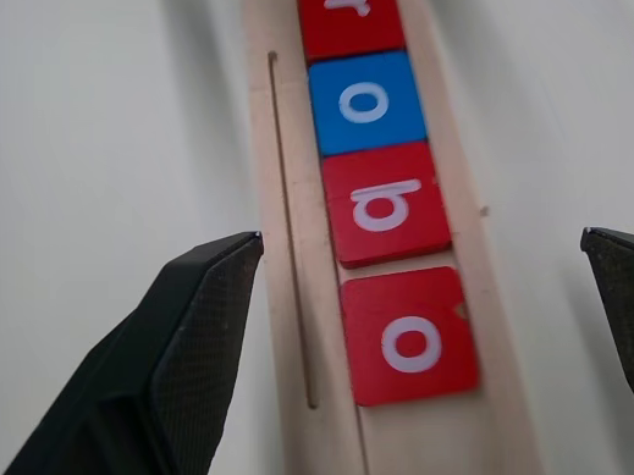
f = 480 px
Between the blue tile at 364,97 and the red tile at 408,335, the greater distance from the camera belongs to the blue tile.
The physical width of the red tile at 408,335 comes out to 0.028 m.
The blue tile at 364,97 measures 0.028 m across.
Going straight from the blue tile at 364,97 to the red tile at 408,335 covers 0.062 m.
